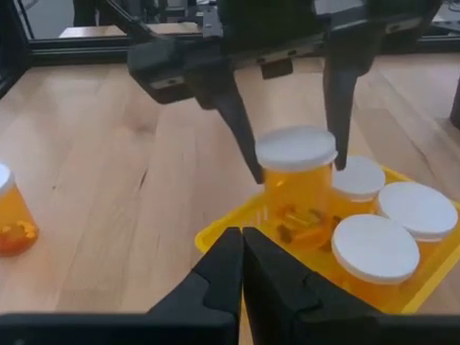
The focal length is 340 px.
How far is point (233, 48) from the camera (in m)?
0.210
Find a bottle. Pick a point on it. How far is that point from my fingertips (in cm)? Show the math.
Where the fingertips would meet: pixel (243, 248), depth ≈ 10.9 cm
Bottle: pixel (297, 185), depth ≈ 19.9 cm
Forward = object depth − fingertip depth = 19.9 − 10.9 = 9.0 cm
Right of the fingertips ≈ 4.0 cm
Down from the fingertips ≈ -2.1 cm
Total distance = √(forward² + right² + down²) = √(9.0² + 4.0² + (-2.1)²) = 10.1 cm
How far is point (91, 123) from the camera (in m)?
0.432
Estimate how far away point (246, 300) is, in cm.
9.4
